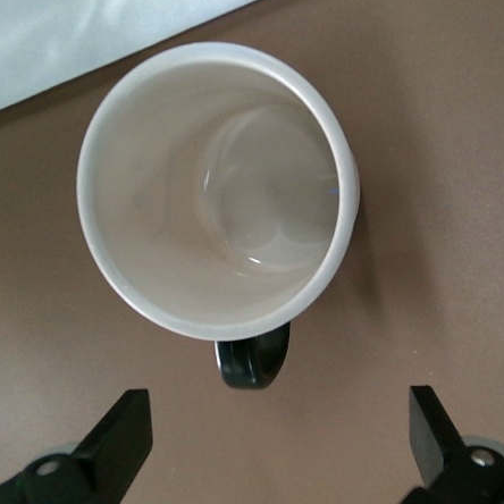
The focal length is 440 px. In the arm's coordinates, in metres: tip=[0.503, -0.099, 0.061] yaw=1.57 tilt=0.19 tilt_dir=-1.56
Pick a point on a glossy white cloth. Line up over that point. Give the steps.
Glossy white cloth: at (31, 24)
Going straight down, the gripper lands at: (312, 333)
Gap right in the picture ≈ -0.153 m
Gap up in the picture ≈ 0.164 m
Picture right, in the arm's axes = (cos(yaw), sin(yaw)) = (cos(1.57), sin(1.57)) = (0.001, 1.000)
Picture up, in the arm's axes = (-sin(yaw), cos(yaw)) = (-1.000, 0.001)
Move = gap right * picture right + gap up * picture up = -0.153 * (0.001, 1.000) + 0.164 * (-1.000, 0.001) = (-0.164, -0.153) m
New position = tip + move = (0.503, -0.099) + (-0.164, -0.153) = (0.339, -0.252) m
Distance to move = sqrt((-0.164)^2 + (-0.153)^2) = 0.224 m
Lined up before the move (within 0.02 m)? 0.224 >= 0.02, so no
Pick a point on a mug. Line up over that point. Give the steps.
Mug: at (218, 189)
Going straight down, the gripper lands at: (312, 333)
Gap right in the picture ≈ -0.049 m
Gap up in the picture ≈ 0.075 m
Picture right, in the arm's axes = (cos(yaw), sin(yaw)) = (cos(1.57), sin(1.57)) = (0.001, 1.000)
Picture up, in the arm's axes = (-sin(yaw), cos(yaw)) = (-1.000, 0.001)
Move = gap right * picture right + gap up * picture up = -0.049 * (0.001, 1.000) + 0.075 * (-1.000, 0.001) = (-0.075, -0.049) m
New position = tip + move = (0.503, -0.099) + (-0.075, -0.049) = (0.428, -0.148) m
Distance to move = sqrt((-0.075)^2 + (-0.049)^2) = 0.090 m
Lined up before the move (within 0.02 m)? 0.090 >= 0.02, so no
